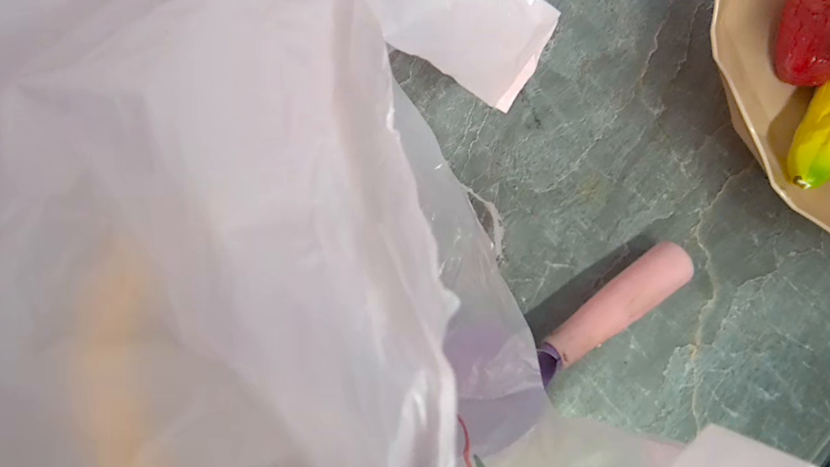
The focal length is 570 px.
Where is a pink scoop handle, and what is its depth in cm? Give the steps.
Position in the image: (661, 271)
Edges: (557, 350), (685, 253)
Size in pixels = √((685 − 557)² + (350 − 253)²) = 161 px
Physical size ≈ 9.2 cm
Depth = focal length × physical size / size in pixels = 570 × 9.2 / 161 = 32.6 cm
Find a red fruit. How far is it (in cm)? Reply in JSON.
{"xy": [829, 1], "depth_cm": 34.2}
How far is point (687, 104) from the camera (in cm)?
37.7
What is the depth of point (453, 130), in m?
0.334
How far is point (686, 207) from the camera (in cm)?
35.7
